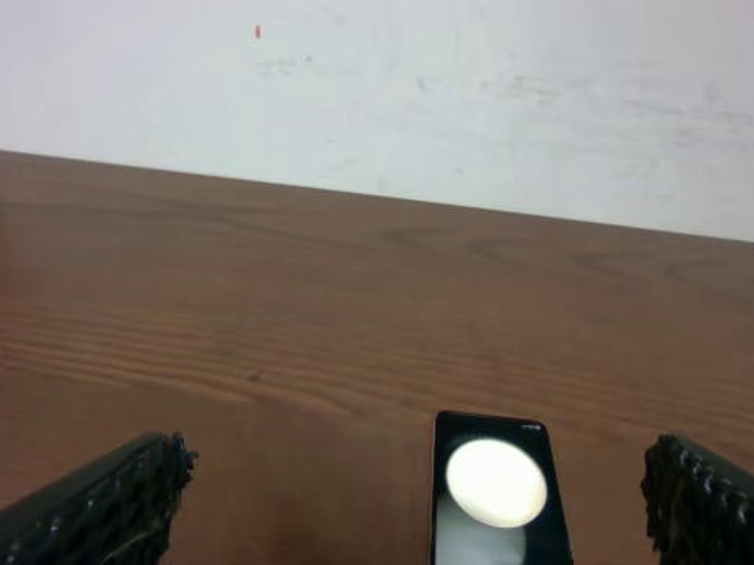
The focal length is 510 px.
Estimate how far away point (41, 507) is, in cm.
6.6
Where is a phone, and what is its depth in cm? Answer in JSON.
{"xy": [498, 523], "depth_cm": 25.5}
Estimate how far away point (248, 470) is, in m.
0.276
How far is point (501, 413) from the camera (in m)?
0.331
